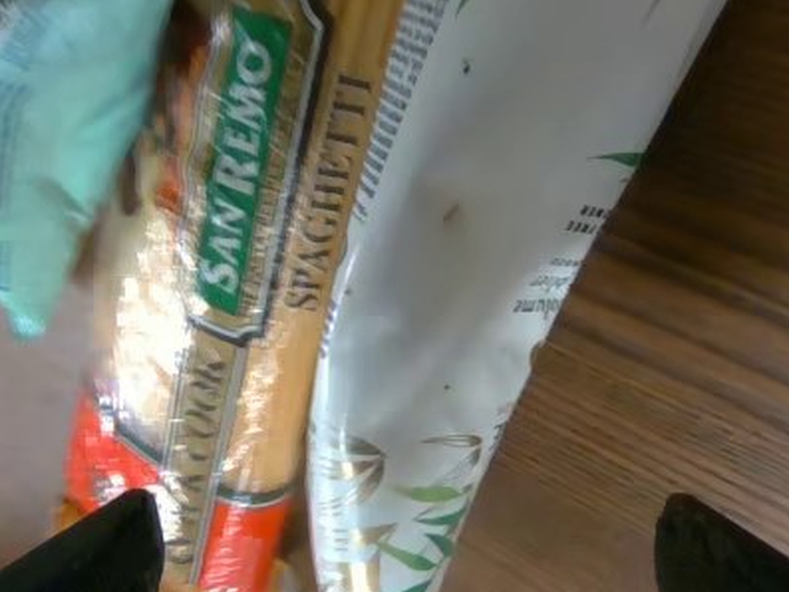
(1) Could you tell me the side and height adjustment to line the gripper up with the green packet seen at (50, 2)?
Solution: left 2.6 inches; up 2.8 inches
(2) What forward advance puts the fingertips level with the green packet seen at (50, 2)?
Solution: 2.3 inches
